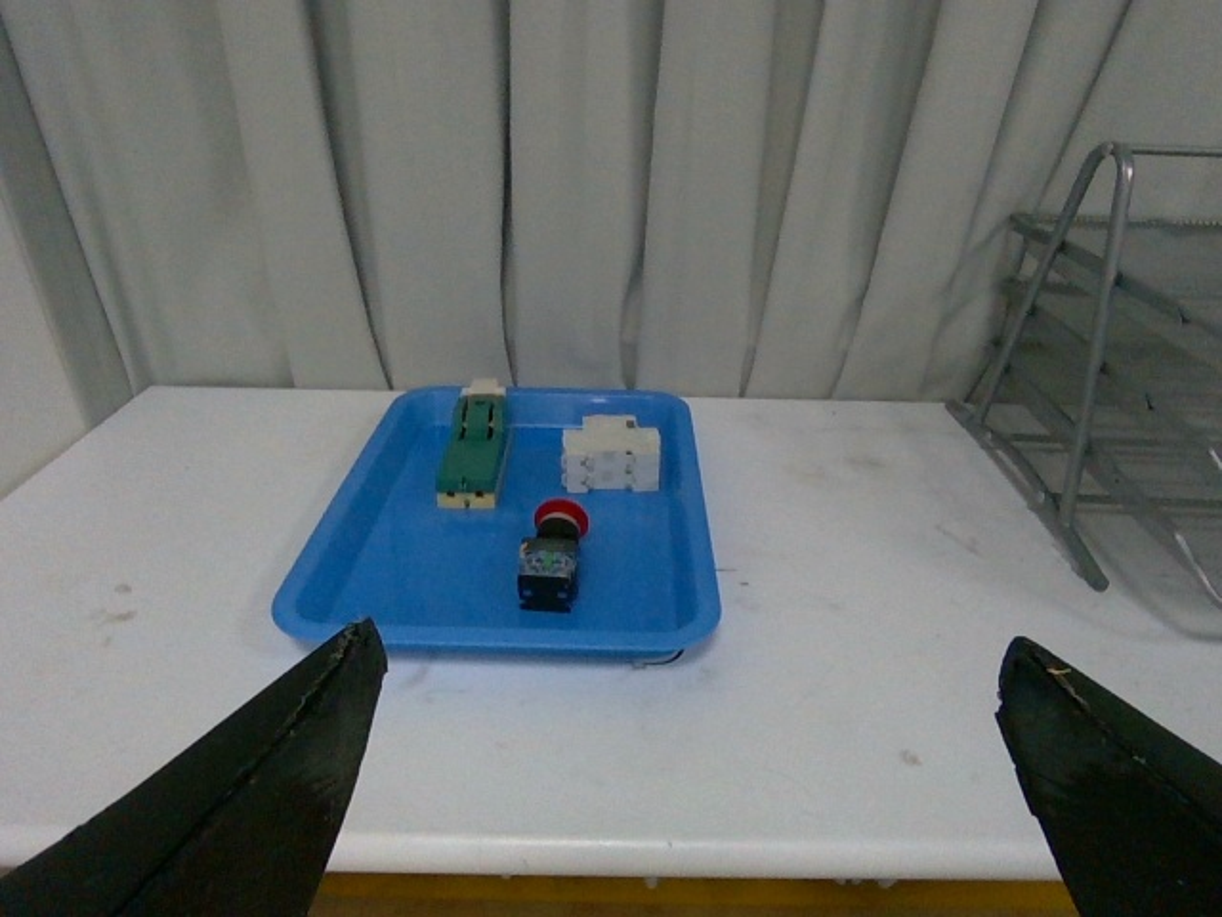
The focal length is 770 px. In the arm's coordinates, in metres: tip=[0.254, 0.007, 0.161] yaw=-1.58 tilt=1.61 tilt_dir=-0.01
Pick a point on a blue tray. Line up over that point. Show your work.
Blue tray: pixel (401, 562)
Going straight down, the gripper lands: below the picture
Gap right in the picture ≈ -0.146 m
Gap up in the picture ≈ 0.352 m
Picture right, in the arm's axes = (cos(yaw), sin(yaw)) = (cos(-1.58), sin(-1.58)) = (-0.009, -1.000)
Picture up, in the arm's axes = (-sin(yaw), cos(yaw)) = (1.000, -0.009)
Move = gap right × picture right + gap up × picture up = -0.146 × (-0.009, -1.000) + 0.352 × (1.000, -0.009) = (0.353, 0.143) m
Target = tip + move = (0.254, 0.007) + (0.353, 0.143) = (0.607, 0.150) m
Distance to move = √(0.353² + 0.143²) = 0.381 m
Lined up before the move (within 0.02 m)? 0.381 ≥ 0.02, so no
